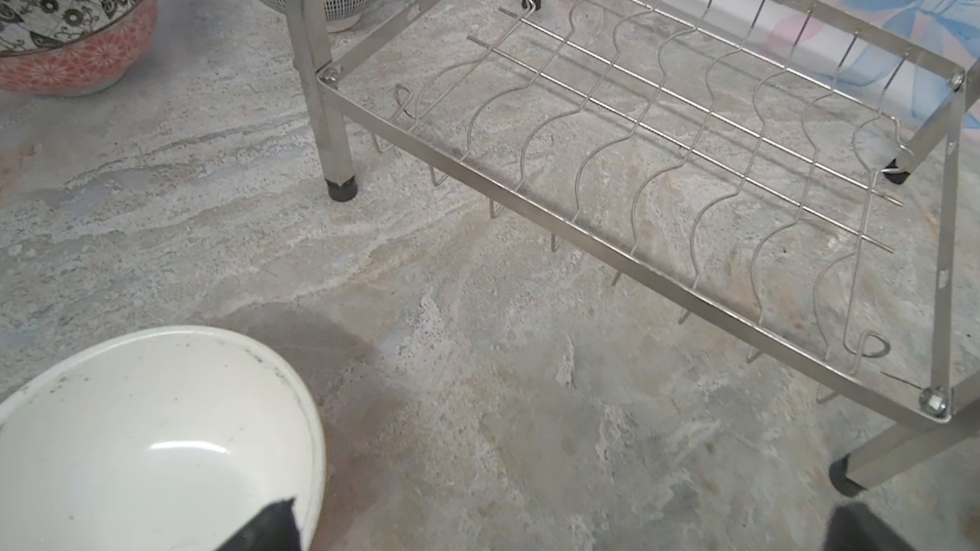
Prompt: If this image were projected onto a see-through screen, is the pink-outside floral bowl seen at <33, 12> on the right or left for viewers behind the screen?
Response: right

Prompt: Before grasping, the arm should get the pink-outside floral bowl seen at <33, 12> into the image centre. Should the camera yaw right or left?
Response: left

